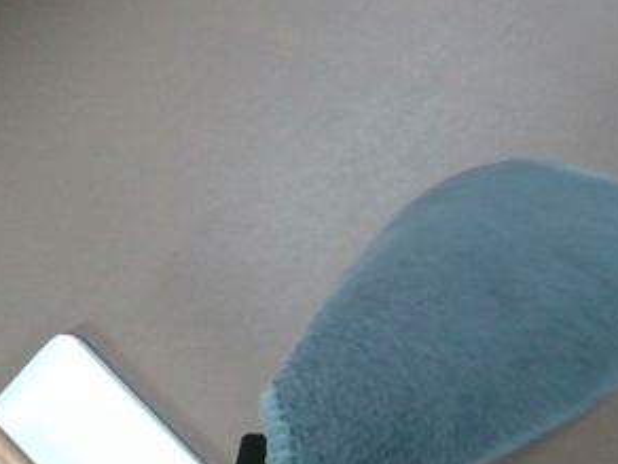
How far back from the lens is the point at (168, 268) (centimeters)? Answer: roughly 48.1 cm
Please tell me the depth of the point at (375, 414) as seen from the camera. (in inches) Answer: roughly 5.9 in
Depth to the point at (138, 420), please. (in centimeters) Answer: roughly 47.5 cm
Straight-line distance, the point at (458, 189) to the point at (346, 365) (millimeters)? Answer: roughly 70 mm
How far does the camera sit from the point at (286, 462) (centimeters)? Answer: roughly 14.0 cm
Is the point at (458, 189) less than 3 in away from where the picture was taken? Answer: nope
